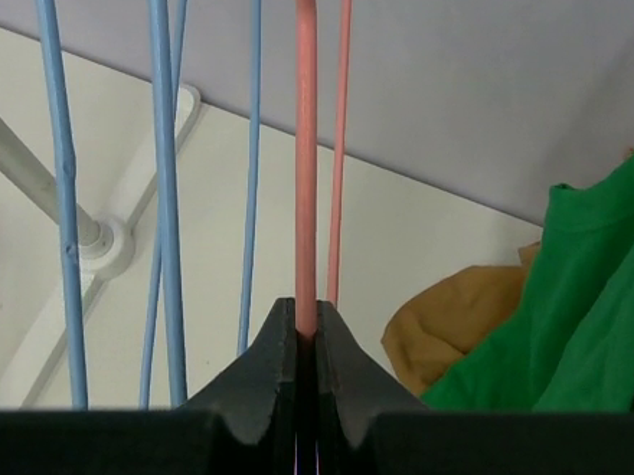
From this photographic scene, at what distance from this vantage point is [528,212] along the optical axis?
0.52 meters

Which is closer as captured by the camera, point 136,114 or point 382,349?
point 382,349

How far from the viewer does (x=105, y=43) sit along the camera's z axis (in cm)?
58.8

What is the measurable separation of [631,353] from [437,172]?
32.6 cm

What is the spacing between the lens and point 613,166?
1.382 ft

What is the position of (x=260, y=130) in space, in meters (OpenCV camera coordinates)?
(-0.059, -0.111, 0.583)

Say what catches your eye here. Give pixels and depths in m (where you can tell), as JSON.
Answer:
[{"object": "salmon hanger", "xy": [304, 146]}, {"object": "mustard garment", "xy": [466, 304], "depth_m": 0.499}]

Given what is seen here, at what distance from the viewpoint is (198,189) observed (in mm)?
561

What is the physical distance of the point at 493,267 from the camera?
509mm

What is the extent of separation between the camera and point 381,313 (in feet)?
1.66

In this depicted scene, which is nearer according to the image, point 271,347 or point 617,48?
point 271,347

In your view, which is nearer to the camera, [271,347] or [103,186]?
[271,347]

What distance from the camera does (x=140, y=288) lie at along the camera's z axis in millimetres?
522

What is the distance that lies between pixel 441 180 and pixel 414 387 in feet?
0.65

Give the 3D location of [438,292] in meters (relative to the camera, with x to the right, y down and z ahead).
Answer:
(0.109, 0.050, 0.506)

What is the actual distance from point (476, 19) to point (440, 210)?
8.72 inches

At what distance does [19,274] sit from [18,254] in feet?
0.07

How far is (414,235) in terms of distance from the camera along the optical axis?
53.4 centimetres
